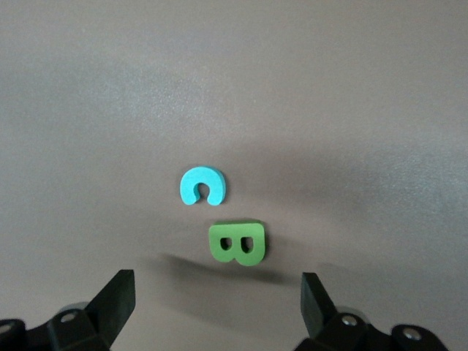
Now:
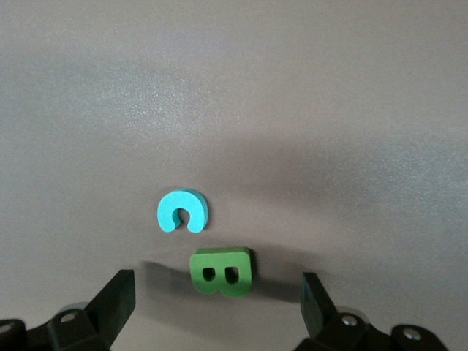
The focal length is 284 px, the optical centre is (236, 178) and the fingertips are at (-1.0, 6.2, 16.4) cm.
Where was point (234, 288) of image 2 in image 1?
[248, 256]
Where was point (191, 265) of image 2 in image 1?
[209, 234]
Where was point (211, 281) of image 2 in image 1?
[228, 249]
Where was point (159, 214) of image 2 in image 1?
[181, 188]
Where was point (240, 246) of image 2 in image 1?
[255, 219]
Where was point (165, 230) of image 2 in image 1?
[187, 203]
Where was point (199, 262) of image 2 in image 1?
[217, 232]
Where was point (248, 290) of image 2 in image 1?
[261, 259]
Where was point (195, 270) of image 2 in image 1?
[213, 239]
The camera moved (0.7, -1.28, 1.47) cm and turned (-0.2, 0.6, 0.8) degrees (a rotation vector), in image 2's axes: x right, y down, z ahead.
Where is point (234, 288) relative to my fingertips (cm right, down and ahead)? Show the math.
In image 1: (248, 256)
Lens distortion: small
Without the rotation = (248, 256) rotated by (0.2, -0.6, -0.8) degrees = (246, 255)
Shift in y = 255 − 288 = -33 px
Pixels from centre = 255 − 178 = 77 px
Depth = (focal length × move down − pixels from centre × move ahead) / shift = (284 × (-1.28) − 77 × 1.47) / (-33) = (-363.52 − 113.19) / (-33) = -476.71 / (-33) = 14.4 cm
Right of the camera = (x − centre x) × depth / focal length = (234 − 236) × 14.4 / 284 = -0.1 cm
Down from the camera = (y − centre y) × depth / focal length = (288 − 178) × 14.4 / 284 = 5.6 cm
Offset = (right, down, depth) − fingertips = (-0.1, 5.6, 14.4) − (-1.0, 6.2, 16.4) = (0.9, -0.6, -2.0) cm
Between the fingers? yes
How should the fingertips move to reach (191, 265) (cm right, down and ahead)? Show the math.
In image 1: (209, 234)
Lens distortion: small
Without the rotation = (209, 234) rotated by (0.2, -0.6, -0.8) degrees = (207, 233)
Shift in y = 233 − 265 = -32 px
Pixels from centre = 233 − 178 = 55 px
Depth = (focal length × move down − pixels from centre × move ahead) / shift = (284 × (-1.28) − 55 × 1.47) / (-32) = (-363.52 − 80.85) / (-32) = -444.37 / (-32) = 13.9 cm
Right of the camera = (x − centre x) × depth / focal length = (191 − 236) × 13.9 / 284 = -2.2 cm
Down from the camera = (y − centre y) × depth / focal length = (265 − 178) × 13.9 / 284 = 4.3 cm
Offset = (right, down, depth) − fingertips = (-2.2, 4.3, 13.9) − (-1.0, 6.2, 16.4) = (-1.2, -1.9, -2.5) cm
Between the fingers? no
